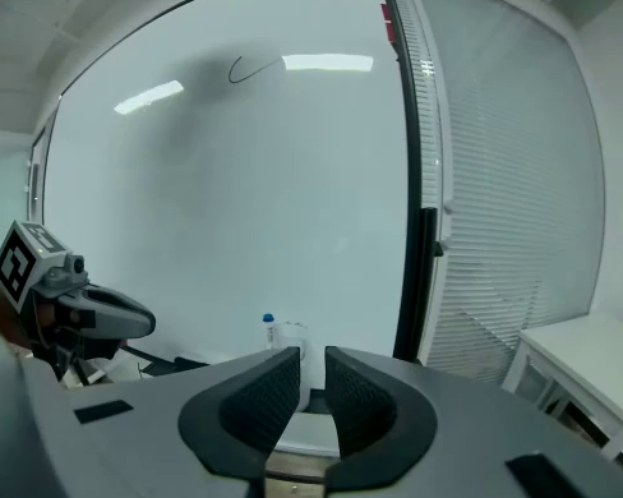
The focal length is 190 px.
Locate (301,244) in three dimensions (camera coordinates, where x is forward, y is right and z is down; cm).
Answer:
(26.7, -1.3, -0.6)

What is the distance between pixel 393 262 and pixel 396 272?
0.051 ft

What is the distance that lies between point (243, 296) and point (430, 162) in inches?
22.44

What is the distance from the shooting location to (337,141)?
242 mm

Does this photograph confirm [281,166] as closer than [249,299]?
Yes

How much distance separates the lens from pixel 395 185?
241 millimetres

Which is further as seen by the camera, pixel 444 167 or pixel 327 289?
pixel 444 167

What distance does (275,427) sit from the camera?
0.077 m

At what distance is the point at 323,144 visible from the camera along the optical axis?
24.5 centimetres

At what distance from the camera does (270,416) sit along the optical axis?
3.02 inches

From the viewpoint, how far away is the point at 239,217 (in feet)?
0.895

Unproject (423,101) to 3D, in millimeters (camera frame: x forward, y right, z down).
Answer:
(438, 325, -440)

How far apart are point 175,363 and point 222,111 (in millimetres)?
452

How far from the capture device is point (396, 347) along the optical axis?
0.268 m

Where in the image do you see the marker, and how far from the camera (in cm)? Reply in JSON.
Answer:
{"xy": [270, 322], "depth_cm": 28.9}

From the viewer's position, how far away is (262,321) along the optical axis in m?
0.290

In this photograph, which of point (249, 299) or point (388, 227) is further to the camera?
point (249, 299)

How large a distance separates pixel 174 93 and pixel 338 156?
0.335 metres
